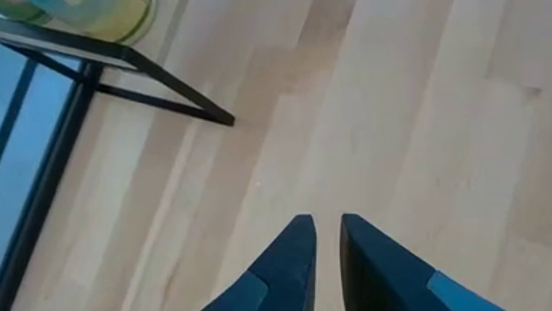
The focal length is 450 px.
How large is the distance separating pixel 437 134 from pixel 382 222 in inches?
3.71

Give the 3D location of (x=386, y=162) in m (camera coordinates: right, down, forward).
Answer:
(0.103, 0.007, 0.411)

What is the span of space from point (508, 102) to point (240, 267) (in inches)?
11.50

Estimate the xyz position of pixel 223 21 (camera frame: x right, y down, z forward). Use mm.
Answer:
(-60, -154, 511)

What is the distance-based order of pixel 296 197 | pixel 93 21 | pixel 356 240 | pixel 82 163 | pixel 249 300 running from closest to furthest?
pixel 249 300 → pixel 356 240 → pixel 93 21 → pixel 296 197 → pixel 82 163

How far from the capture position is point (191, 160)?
484 mm

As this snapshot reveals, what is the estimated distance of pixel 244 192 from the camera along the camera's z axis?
0.454m

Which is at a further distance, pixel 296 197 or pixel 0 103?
pixel 0 103

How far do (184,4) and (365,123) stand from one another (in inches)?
7.73

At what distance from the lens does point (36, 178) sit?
0.535 m

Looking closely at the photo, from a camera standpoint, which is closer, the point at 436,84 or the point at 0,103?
the point at 436,84

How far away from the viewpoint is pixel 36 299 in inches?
20.18

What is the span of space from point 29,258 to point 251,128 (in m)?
0.314

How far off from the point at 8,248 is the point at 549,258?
565 millimetres

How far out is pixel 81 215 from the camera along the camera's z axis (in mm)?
518

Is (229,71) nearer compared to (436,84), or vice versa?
(436,84)

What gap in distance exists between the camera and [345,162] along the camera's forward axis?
16.73 inches

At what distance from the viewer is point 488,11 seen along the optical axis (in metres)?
0.410

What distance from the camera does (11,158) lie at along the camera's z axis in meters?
1.747

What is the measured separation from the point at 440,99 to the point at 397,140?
0.054 meters

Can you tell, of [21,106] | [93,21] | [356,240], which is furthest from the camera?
[21,106]

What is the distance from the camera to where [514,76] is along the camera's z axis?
15.35 inches

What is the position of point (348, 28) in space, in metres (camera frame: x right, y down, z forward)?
(0.075, -0.131, 0.456)
